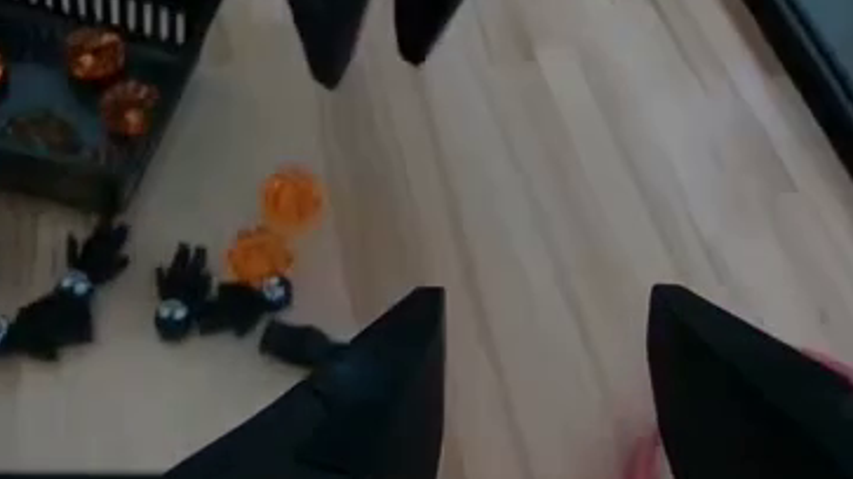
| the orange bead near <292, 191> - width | 0.9 inches |
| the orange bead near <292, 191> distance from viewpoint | 12.0 inches |
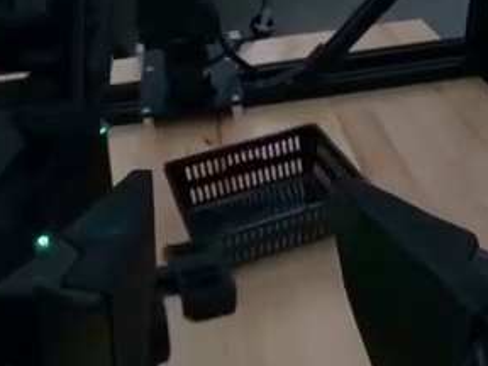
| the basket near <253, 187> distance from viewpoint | 21.2 inches |
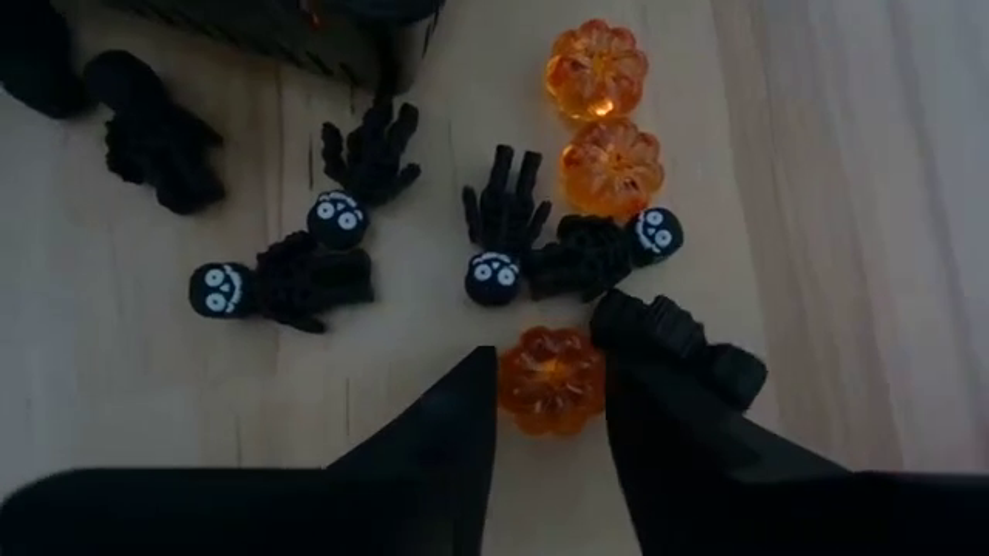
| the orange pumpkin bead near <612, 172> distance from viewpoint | 4.4 inches |
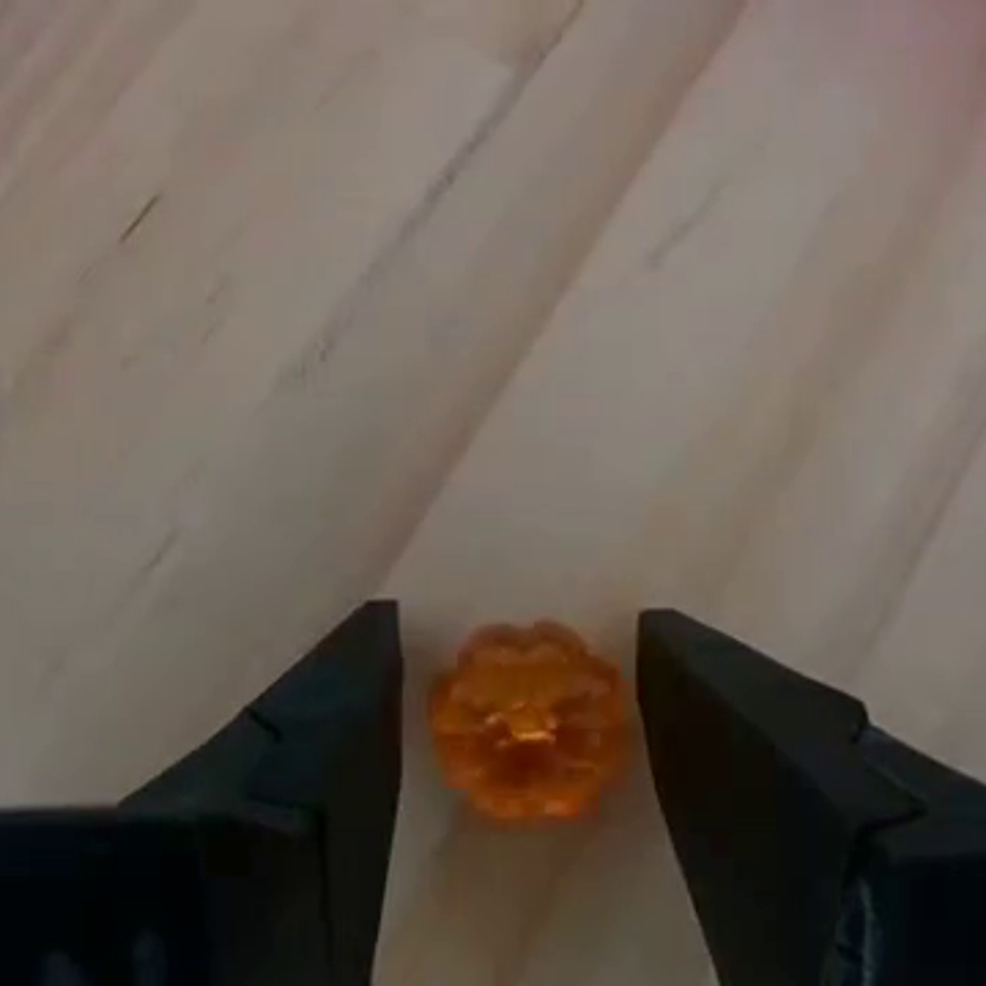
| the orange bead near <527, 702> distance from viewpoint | 3.6 inches |
